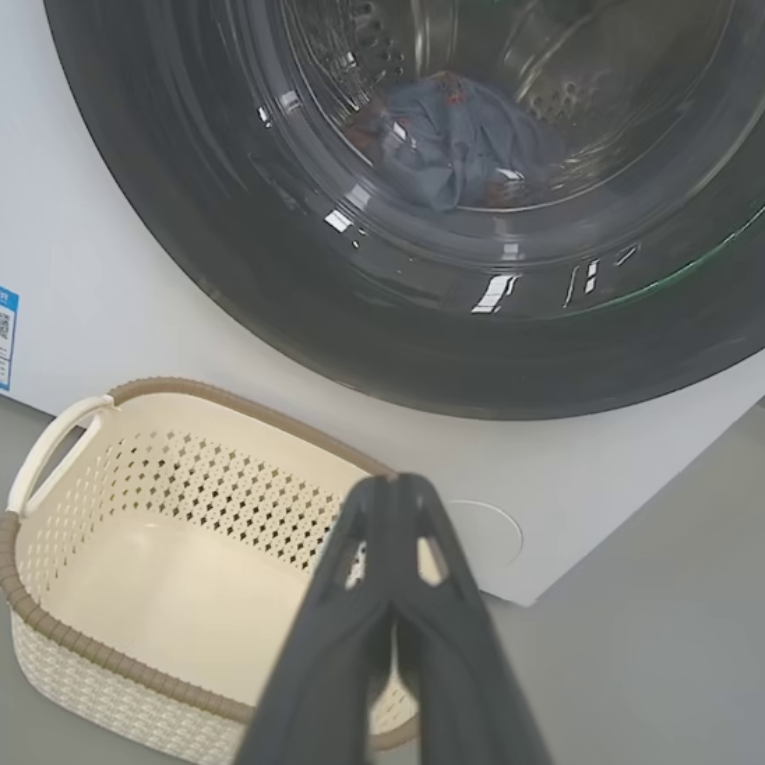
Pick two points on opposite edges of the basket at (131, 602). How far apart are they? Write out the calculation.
Physical span ≈ 23.6 cm
Endpoints: (73, 712), (240, 400)
Span in the image = √((240 - 73)² + (712 - 400)²) = 354 px
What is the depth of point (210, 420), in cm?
53.8
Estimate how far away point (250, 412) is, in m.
0.539
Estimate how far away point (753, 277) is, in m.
0.393
